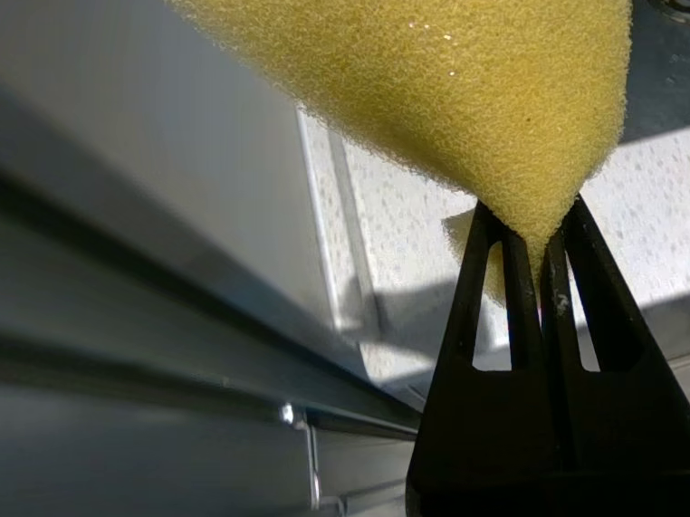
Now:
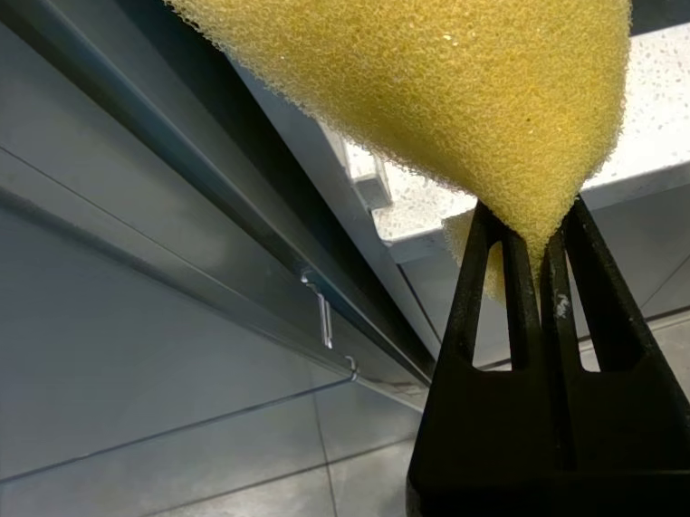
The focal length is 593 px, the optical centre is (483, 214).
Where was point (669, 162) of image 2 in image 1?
[683, 289]
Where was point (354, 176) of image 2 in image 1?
[339, 329]
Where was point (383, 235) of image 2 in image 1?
[373, 367]
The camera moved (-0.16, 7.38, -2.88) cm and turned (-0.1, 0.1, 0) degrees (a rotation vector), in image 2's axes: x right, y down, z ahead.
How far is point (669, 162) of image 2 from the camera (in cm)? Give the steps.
In image 1: (683, 289)
Lens distortion: small
Corrected for the turn = (683, 289) rotated by (0.1, -0.1, 0) degrees = (682, 288)
Disparity in y = 288 − 162 = 126 px
Pixels from centre = 288 − 214 = 74 px
Depth = (focal length × move down − pixels from centre × move ahead) ÷ disparity = (593 × 7.38 − 74 × (-2.88)) ÷ 126 = (4376.34 − (-213.12)) ÷ 126 = 4589.46 ÷ 126 = 36.4 cm
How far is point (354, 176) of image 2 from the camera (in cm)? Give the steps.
In image 1: (339, 329)
Lens distortion: small
Corrected for the turn = (339, 329) rotated by (0.1, -0.1, 0) degrees = (338, 328)
Disparity in y = 328 − 176 = 152 px
Pixels from centre = 328 − 214 = 114 px
Depth = (focal length × move down − pixels from centre × move ahead) ÷ disparity = (593 × 7.38 − 114 × (-2.88)) ÷ 152 = (4376.34 − (-328.32)) ÷ 152 = 4704.66 ÷ 152 = 31.0 cm
